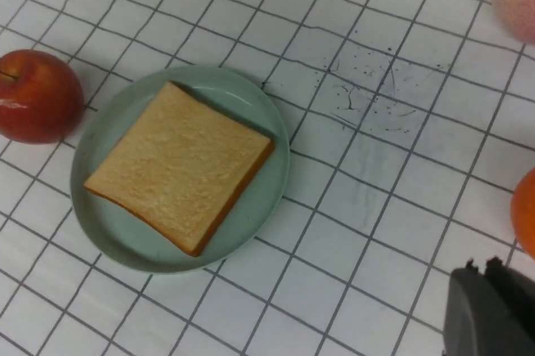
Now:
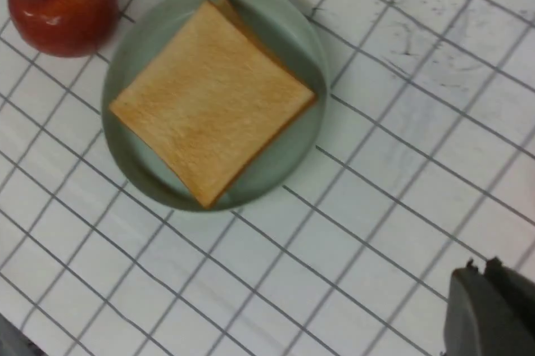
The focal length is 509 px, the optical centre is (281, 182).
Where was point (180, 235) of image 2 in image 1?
[158, 304]
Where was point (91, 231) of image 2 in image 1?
[62, 314]
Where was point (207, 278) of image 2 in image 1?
[190, 348]
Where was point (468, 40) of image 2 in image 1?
[399, 92]
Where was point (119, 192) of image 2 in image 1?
[90, 270]
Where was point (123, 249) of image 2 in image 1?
[97, 329]
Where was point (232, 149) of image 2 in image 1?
[206, 203]
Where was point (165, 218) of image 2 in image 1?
[140, 289]
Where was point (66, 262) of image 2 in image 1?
[36, 353]
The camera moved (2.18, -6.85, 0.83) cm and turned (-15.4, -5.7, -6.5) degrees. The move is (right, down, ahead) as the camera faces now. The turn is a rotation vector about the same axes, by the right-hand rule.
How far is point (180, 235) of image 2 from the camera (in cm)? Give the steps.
In image 1: (158, 304)
Lens distortion: small
With the camera's turn undone = (158, 304) rotated by (15.4, 5.7, 6.5) degrees = (208, 153)
Shift in y = 153 - 235 = -82 px
Pixels from centre = 153 - 182 = -29 px
Depth = (focal length * move down - pixels from centre * move ahead) / shift = (509 * (-6.85) - (-29) * 0.83) / (-82) = (-3486.65 - (-24.07)) / (-82) = -3462.58 / (-82) = 42.2 cm
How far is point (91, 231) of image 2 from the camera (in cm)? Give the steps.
In image 1: (62, 314)
Lens distortion: small
With the camera's turn undone = (62, 314) rotated by (15.4, 5.7, 6.5) degrees = (120, 151)
Shift in y = 151 - 231 = -80 px
Pixels from centre = 151 - 182 = -31 px
Depth = (focal length * move down - pixels from centre * move ahead) / shift = (509 * (-6.85) - (-31) * 0.83) / (-80) = (-3486.65 - (-25.73)) / (-80) = -3460.92 / (-80) = 43.3 cm
